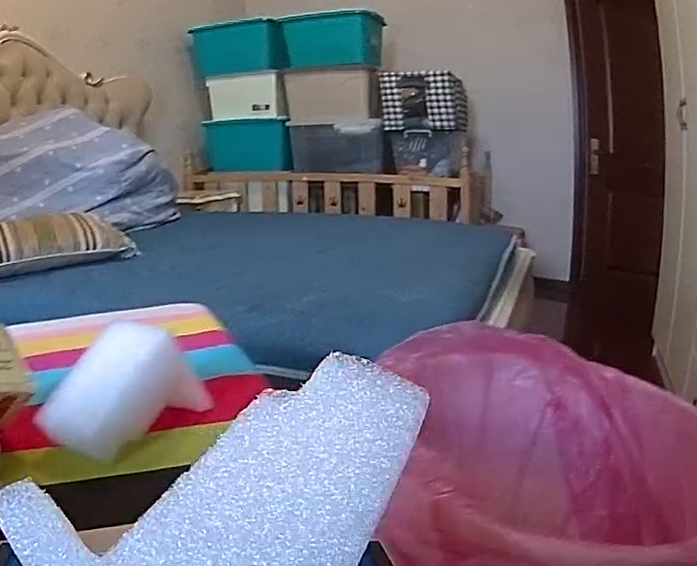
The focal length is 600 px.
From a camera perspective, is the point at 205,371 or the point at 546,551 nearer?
the point at 546,551

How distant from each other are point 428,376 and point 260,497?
289mm

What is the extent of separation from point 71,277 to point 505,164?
325.9cm

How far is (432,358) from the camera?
1.270 feet

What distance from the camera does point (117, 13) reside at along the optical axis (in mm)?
3042

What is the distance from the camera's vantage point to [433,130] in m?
3.271

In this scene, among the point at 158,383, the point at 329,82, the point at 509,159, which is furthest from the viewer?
the point at 509,159

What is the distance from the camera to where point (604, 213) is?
3.590m

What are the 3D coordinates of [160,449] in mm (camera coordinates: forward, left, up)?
(309, 103, -91)

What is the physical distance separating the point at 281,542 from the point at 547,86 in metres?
4.148

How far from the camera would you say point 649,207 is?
346.5 cm

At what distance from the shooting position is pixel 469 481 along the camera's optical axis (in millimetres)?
404

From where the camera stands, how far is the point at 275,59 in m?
3.489

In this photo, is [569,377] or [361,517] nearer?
[361,517]

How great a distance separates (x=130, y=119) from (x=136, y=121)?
57mm

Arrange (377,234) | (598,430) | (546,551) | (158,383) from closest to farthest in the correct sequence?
(546,551) → (158,383) → (598,430) → (377,234)

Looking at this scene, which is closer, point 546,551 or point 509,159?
point 546,551

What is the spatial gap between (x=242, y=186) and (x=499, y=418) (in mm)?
3457

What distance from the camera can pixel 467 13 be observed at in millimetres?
3805

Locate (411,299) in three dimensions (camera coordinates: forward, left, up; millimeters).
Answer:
(1152, -120, -29)

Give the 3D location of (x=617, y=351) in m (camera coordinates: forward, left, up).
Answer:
(2.962, -1.453, -0.286)

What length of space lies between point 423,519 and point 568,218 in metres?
3.990

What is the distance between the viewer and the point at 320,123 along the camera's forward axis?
11.350 ft
